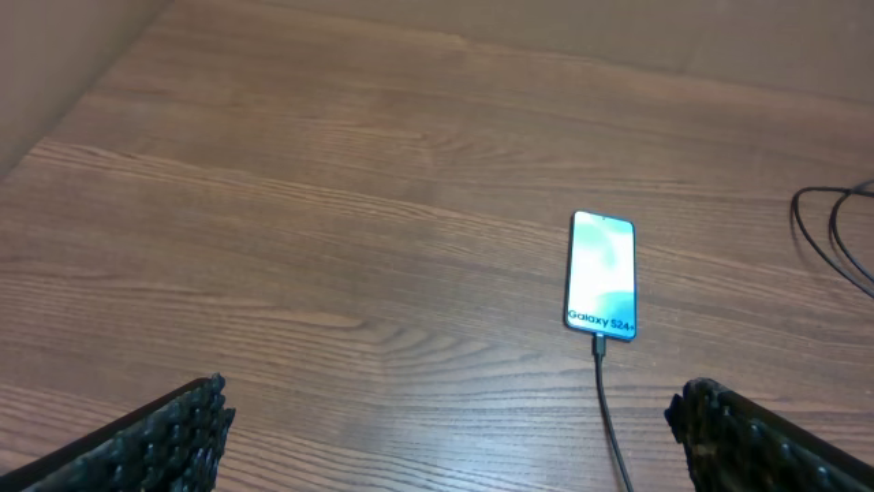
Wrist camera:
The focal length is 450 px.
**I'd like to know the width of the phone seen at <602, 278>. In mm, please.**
My estimate is 78 millimetres.

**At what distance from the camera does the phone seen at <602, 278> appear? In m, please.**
Close to 0.50 metres.

